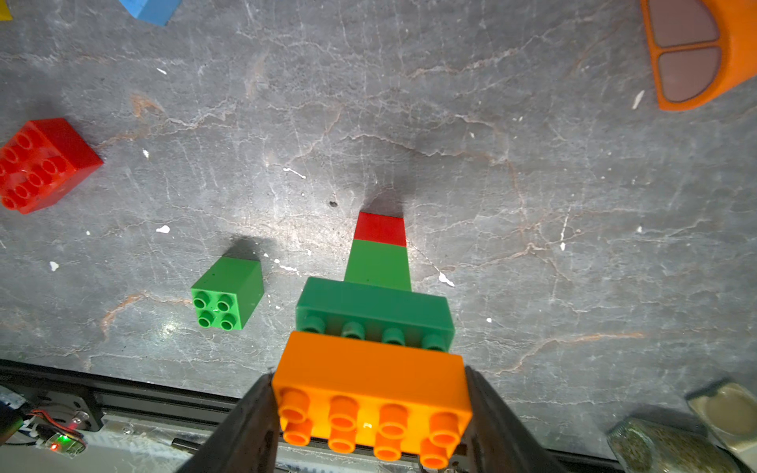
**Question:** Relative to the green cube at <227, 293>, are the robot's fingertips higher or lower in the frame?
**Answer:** In the frame, the robot's fingertips appear lower than the green cube at <227, 293>.

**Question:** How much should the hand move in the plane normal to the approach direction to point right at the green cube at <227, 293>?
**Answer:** To line the gripper up with the green cube at <227, 293> in its own frame, it should move 98 millimeters to the left and 24 millimeters down.

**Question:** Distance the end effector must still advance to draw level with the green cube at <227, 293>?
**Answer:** The approach depth from the fingertips to the green cube at <227, 293> is about 80 millimeters.

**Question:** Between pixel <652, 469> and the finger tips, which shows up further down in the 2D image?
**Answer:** In the 2D image, pixel <652, 469> appears further down.

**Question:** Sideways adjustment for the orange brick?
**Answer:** The TCP must translate sideways to align with the orange brick, by 3 millimeters to the right.

